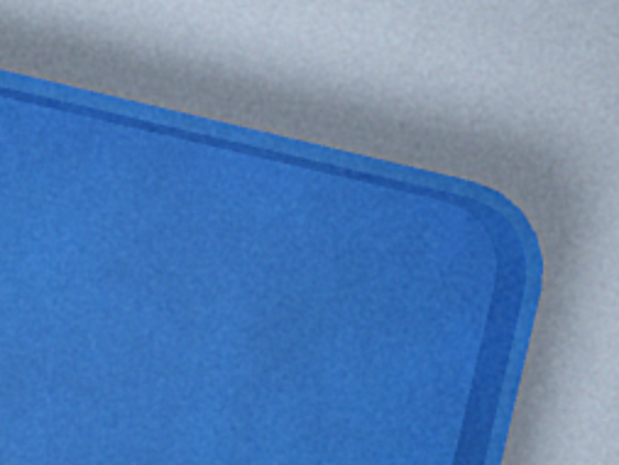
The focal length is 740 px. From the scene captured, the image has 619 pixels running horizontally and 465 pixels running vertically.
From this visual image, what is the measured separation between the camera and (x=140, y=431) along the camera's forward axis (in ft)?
0.896

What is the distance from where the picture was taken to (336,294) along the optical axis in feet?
0.931

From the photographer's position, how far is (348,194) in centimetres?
28.5

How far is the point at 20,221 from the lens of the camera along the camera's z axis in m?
0.267

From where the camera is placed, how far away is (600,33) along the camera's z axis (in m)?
0.302

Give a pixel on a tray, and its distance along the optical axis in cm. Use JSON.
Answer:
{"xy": [108, 392], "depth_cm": 27.2}

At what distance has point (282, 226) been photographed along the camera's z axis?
0.281 metres

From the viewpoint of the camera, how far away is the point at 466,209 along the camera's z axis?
0.949 feet
